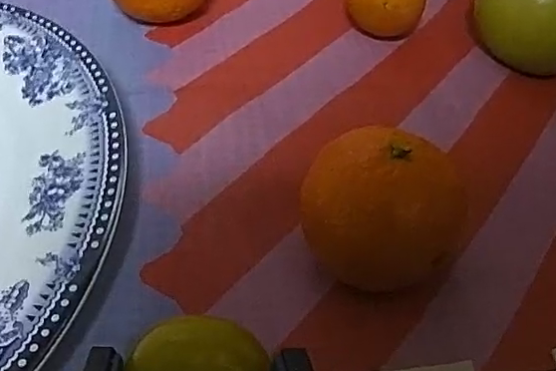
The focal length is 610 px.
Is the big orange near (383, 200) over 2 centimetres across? yes
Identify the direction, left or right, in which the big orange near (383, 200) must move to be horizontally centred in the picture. left
